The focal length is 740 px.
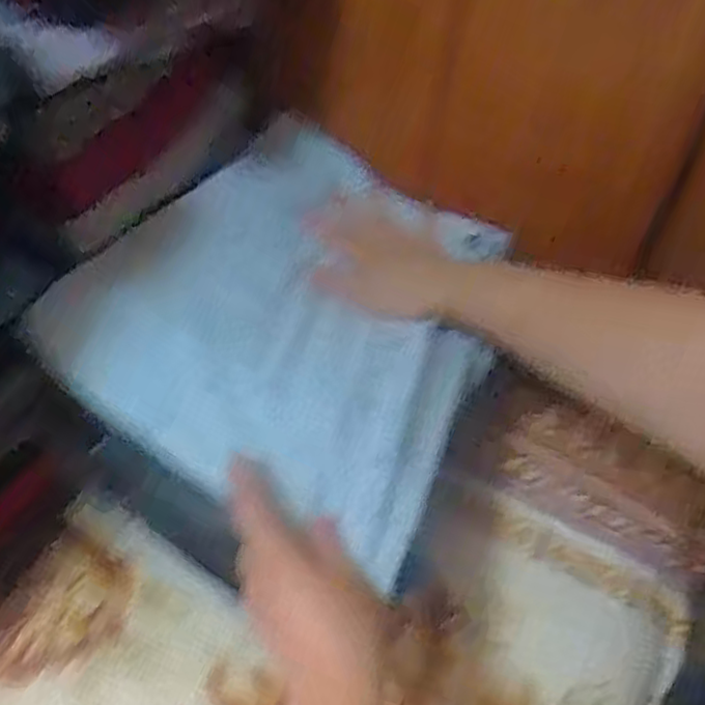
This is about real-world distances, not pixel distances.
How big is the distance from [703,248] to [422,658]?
424mm

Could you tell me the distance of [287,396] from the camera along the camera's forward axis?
47.2 cm

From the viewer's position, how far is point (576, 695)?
0.511m

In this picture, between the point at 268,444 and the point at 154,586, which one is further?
the point at 154,586

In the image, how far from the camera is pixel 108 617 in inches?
20.87

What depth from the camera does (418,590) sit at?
550mm

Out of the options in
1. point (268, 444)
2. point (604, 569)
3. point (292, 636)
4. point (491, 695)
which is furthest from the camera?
point (604, 569)

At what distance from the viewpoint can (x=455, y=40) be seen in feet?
1.809

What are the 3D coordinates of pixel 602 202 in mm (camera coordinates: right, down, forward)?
(205, -122, 635)

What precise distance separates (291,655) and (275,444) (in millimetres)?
131

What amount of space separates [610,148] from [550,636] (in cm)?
36.1

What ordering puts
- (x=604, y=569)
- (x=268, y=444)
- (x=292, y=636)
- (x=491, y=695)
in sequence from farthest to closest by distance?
(x=604, y=569) > (x=491, y=695) > (x=268, y=444) > (x=292, y=636)

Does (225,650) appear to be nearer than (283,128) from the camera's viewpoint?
Yes

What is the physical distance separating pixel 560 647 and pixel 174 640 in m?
0.282

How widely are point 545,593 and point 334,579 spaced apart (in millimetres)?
239

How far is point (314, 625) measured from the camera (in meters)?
0.357

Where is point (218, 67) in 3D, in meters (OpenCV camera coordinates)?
(-0.106, -0.221, 0.587)

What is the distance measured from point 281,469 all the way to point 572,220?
0.381 m

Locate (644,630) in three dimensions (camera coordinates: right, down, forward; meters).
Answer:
(0.212, 0.203, 0.539)

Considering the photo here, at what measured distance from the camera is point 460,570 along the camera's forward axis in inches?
22.07

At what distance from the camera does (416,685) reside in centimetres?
51.7

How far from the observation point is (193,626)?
0.524 meters

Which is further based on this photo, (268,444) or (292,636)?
(268,444)
